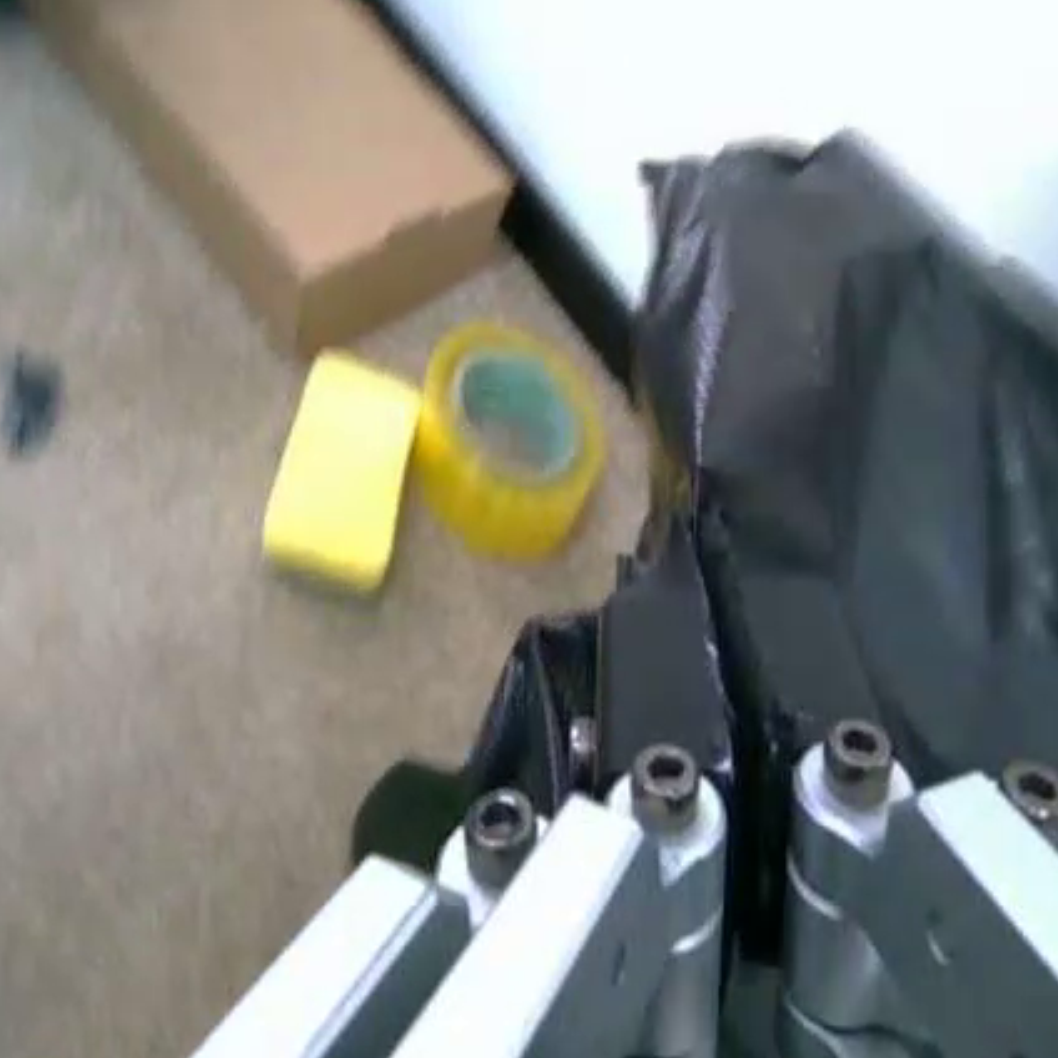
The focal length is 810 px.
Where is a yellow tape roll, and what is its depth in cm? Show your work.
Position in the image: (527, 440)
Edge pixels: (420, 429), (603, 456)
Span in pixels = √((603 − 420)² + (456 − 429)²) = 185 px
True span ≈ 11.9 cm
Depth = focal length × true span ÷ span in pixels = 810 × 11.9 ÷ 185 = 52.1 cm
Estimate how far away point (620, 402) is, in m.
0.637
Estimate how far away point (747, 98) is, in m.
0.515
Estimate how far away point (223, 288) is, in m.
0.529
